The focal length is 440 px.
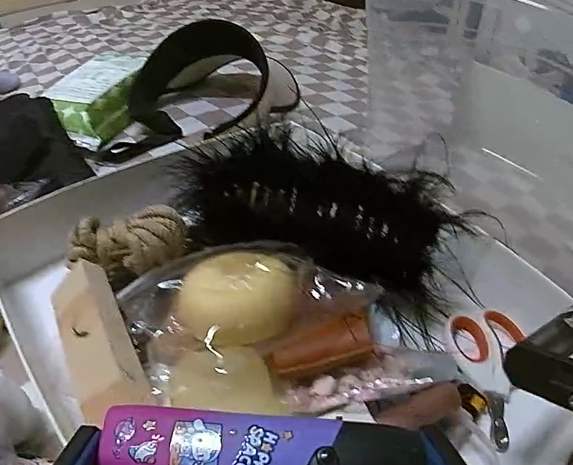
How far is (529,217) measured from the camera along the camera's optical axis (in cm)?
30.3

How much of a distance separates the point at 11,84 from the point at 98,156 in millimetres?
308

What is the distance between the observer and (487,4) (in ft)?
0.78

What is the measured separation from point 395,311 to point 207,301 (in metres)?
0.12

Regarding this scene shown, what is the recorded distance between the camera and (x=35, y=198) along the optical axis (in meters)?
0.26

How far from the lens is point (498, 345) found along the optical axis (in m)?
0.24

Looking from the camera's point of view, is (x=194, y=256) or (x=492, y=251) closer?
(x=194, y=256)

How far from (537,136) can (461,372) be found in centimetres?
17.6

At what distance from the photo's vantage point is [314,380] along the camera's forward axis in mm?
191

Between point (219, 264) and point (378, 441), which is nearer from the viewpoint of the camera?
point (378, 441)

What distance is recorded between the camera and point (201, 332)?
191 millimetres

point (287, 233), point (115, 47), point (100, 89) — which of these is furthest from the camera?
point (115, 47)

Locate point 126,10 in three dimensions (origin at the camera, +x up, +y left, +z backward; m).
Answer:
(0.567, 0.373, -0.933)

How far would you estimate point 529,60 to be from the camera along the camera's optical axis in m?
0.25

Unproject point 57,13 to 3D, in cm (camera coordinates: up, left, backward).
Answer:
(57.3, 53.9, -88.0)

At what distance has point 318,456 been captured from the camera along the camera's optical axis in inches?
3.52

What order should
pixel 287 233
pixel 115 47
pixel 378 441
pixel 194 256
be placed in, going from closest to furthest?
pixel 378 441, pixel 194 256, pixel 287 233, pixel 115 47

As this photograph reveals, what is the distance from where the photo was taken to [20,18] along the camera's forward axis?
0.92 metres

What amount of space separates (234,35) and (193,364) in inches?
15.53

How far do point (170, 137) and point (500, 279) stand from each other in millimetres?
335

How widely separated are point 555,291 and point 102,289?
0.894 ft

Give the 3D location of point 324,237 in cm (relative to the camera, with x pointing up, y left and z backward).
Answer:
(-0.3, -2.2, -26.2)

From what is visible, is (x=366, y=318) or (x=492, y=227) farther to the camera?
(x=492, y=227)
